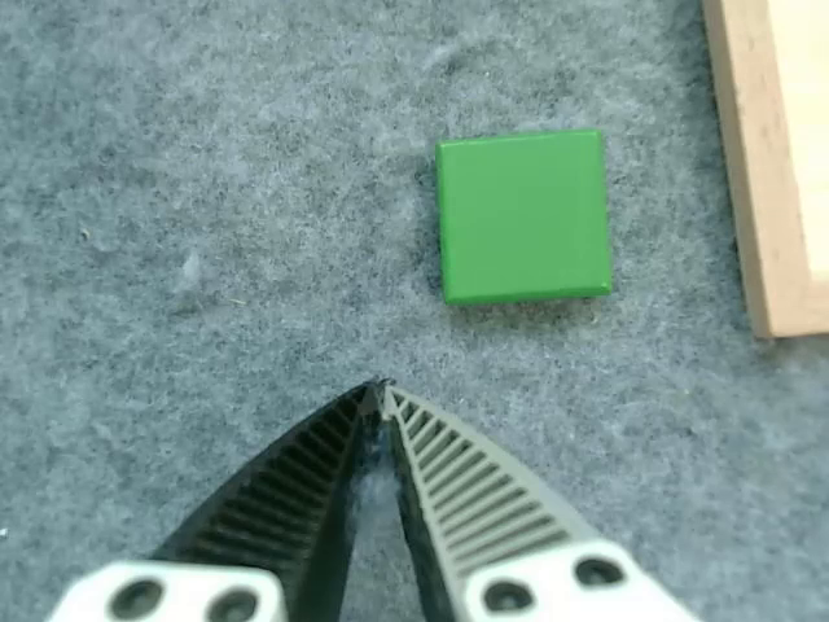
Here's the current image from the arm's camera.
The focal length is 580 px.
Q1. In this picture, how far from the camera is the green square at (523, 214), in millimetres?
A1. About 122 millimetres.

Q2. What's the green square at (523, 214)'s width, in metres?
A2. Maybe 0.034 metres.

